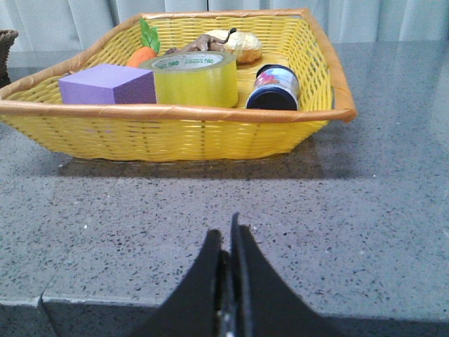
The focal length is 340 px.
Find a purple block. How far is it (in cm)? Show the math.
Pixel: (104, 85)
Edge pixels: (59, 84), (153, 84)
Size in the image = 153 - 59 = 94 px
Physical size ≈ 8.2 cm
Depth = focal length * physical size / size in the image = 340 * 8.2 / 94 = 29.7 cm
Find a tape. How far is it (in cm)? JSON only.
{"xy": [196, 77], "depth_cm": 35.2}
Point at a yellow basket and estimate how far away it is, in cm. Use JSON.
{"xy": [210, 140], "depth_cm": 27.5}
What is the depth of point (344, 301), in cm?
18.1
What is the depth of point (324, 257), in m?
0.21
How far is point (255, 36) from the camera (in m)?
0.57
